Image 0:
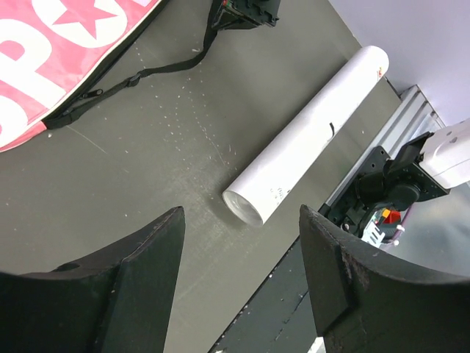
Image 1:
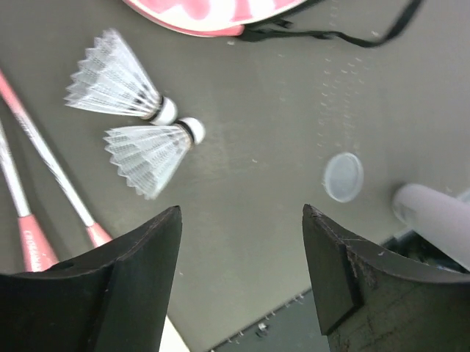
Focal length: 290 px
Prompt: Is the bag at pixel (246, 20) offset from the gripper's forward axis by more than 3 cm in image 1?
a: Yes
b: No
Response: b

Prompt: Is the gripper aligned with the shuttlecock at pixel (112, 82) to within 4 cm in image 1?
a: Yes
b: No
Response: b

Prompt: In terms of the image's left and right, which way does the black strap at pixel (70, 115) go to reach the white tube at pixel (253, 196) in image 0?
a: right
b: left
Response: a

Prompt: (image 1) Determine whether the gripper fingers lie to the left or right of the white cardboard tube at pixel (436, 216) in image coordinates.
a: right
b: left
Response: b

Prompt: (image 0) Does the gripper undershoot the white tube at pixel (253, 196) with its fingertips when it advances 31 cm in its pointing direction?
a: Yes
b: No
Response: b

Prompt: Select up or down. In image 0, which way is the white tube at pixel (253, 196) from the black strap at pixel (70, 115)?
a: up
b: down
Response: b

